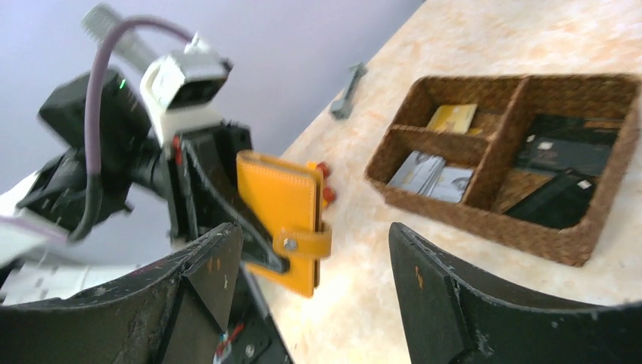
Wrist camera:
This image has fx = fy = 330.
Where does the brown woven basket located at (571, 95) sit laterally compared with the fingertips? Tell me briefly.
11.8 in to the right, roughly.
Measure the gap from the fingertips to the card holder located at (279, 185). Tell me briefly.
The gap is 3.5 in.
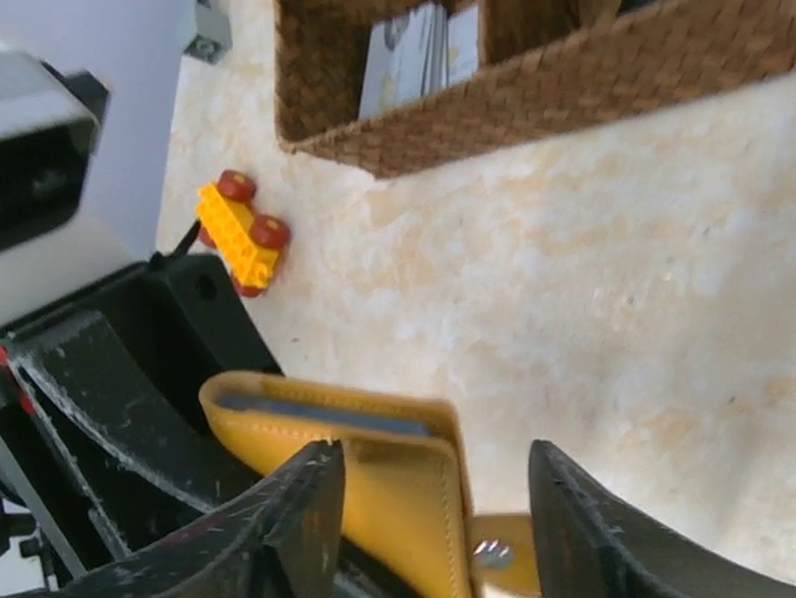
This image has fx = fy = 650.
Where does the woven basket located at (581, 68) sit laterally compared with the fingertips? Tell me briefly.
2.2 in to the right, roughly.
